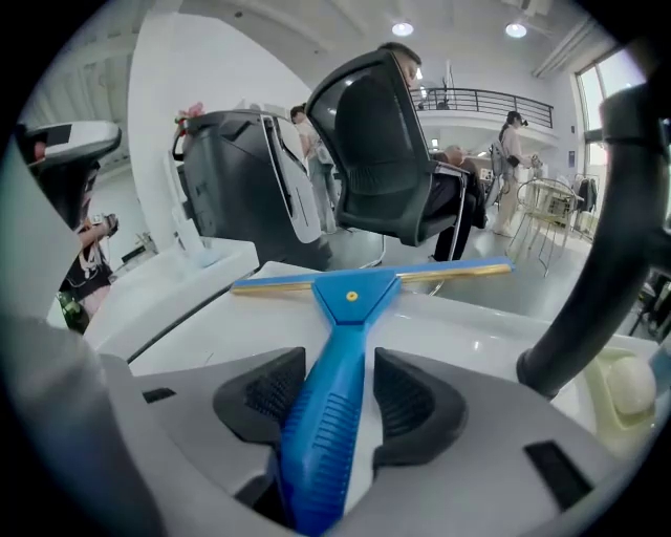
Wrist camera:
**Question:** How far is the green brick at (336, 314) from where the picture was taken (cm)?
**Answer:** Green brick not found

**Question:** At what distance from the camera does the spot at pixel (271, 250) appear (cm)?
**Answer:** 82.8cm

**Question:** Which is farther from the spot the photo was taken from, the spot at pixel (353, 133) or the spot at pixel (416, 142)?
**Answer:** The spot at pixel (353, 133)

